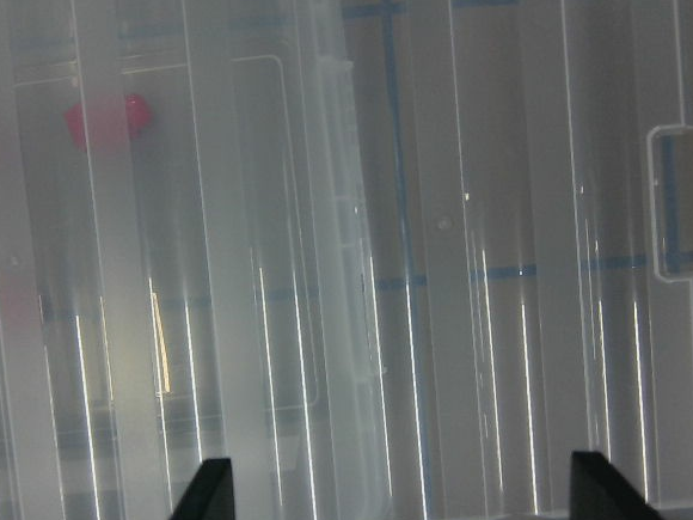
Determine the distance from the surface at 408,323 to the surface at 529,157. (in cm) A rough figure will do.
It's about 18 centimetres.
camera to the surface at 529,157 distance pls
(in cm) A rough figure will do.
I'd estimate 50 centimetres.
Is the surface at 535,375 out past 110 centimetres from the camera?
no
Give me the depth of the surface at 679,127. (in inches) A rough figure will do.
19 inches or so.
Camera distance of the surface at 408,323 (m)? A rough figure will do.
That's 0.50 metres.
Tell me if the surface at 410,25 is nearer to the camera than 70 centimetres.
yes
